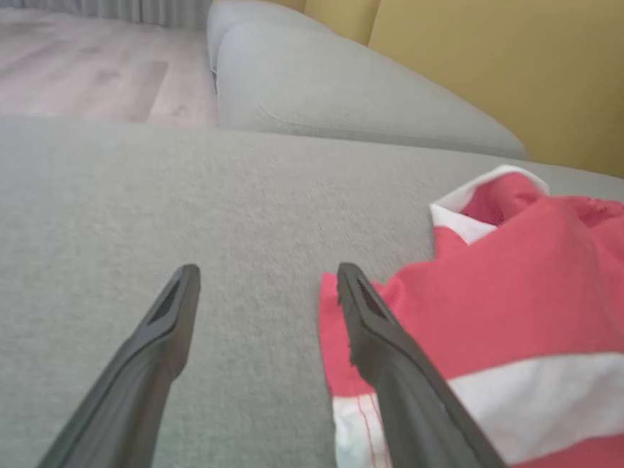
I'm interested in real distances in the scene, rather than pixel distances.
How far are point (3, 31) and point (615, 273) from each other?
3009mm

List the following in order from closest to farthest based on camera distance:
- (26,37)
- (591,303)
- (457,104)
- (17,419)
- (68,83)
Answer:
(17,419) < (591,303) < (457,104) < (68,83) < (26,37)

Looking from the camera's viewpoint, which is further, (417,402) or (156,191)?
(156,191)

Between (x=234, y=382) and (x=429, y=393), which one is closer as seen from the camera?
(x=429, y=393)

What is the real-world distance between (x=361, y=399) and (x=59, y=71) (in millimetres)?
2033

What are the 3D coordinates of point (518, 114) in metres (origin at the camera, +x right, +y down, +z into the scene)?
(0.444, -0.258, 0.815)

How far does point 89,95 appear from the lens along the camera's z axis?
136.6 centimetres

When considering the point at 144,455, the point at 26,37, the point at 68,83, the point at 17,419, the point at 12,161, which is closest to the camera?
the point at 144,455

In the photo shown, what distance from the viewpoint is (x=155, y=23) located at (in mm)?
3006

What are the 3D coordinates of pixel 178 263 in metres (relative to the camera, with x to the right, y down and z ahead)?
(-0.073, 0.016, 0.183)

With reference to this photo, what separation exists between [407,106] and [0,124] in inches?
24.56

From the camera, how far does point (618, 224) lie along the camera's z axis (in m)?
0.246

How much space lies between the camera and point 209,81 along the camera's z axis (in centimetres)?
184.8

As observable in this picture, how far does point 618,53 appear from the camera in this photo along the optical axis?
64.2cm

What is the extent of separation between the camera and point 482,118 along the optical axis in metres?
0.763

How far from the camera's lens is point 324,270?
0.205 meters

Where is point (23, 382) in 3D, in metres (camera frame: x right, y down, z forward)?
(-0.112, 0.058, 0.118)

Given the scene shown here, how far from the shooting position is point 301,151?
345 mm

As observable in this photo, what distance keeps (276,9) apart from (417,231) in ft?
6.461

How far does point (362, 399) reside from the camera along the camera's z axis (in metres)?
0.144

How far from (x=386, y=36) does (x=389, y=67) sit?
52.9 centimetres

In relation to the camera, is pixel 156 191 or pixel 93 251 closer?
pixel 93 251

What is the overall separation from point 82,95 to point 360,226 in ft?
5.208
